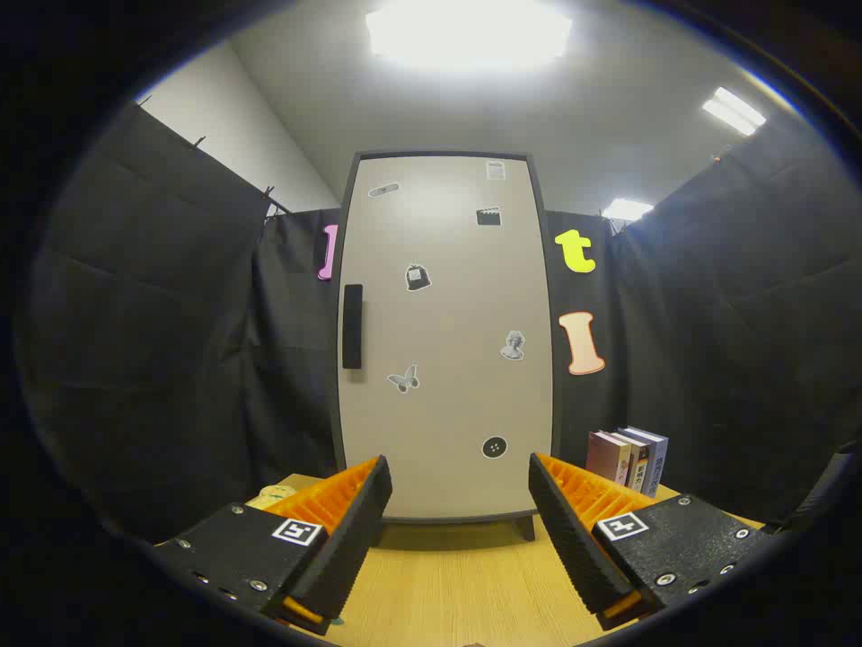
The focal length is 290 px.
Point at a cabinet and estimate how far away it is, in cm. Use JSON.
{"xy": [445, 341], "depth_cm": 44.5}
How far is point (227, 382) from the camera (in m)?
0.969
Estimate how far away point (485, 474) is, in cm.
42.5
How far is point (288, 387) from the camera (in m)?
1.088
